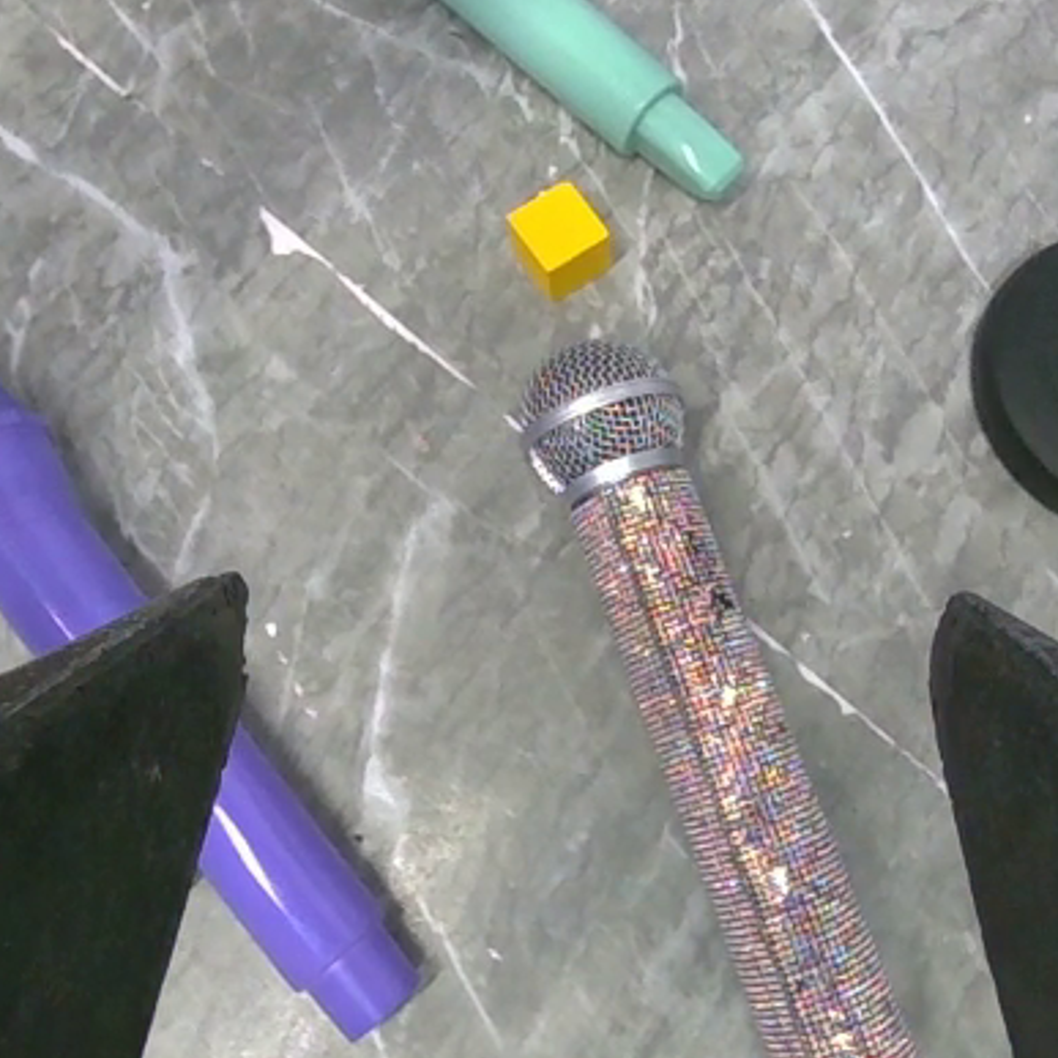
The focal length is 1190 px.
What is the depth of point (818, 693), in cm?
37.0
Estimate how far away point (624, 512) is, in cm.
34.2
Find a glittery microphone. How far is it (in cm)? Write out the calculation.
Location: (723, 739)
Edge pixels: (659, 762), (784, 713)
Size in the image = √((784 - 659)² + (762 - 713)²) = 134 px
Real size ≈ 3.8 cm
Depth = focal length × real size / size in the image = 1190 × 3.8 / 134 = 33.7 cm
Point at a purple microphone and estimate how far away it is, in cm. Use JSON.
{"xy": [15, 526], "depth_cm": 33.8}
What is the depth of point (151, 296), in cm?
40.3
